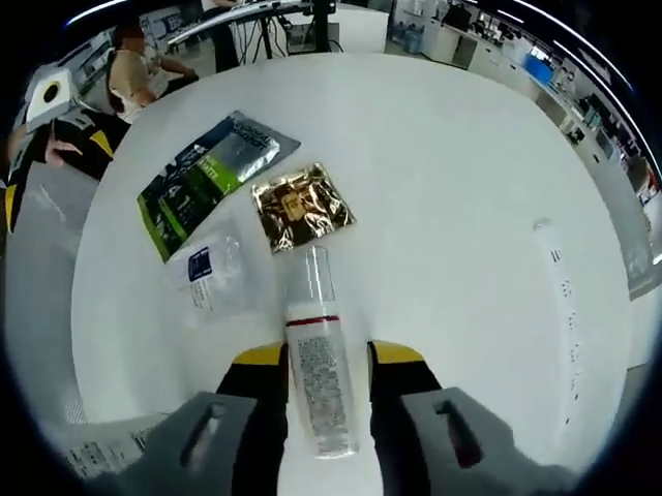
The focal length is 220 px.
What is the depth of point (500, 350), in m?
0.12
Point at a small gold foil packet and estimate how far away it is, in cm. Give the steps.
Location: (300, 206)
Edge pixels: (262, 221), (337, 191)
Size in pixels = √((337 - 262)² + (221 - 191)²) = 81 px
Actual size ≈ 6.1 cm
Distance = focal length · actual size / size in pixels = 220 · 6.1 / 81 = 16.6 cm
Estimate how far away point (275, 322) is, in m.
0.13
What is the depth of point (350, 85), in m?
0.24
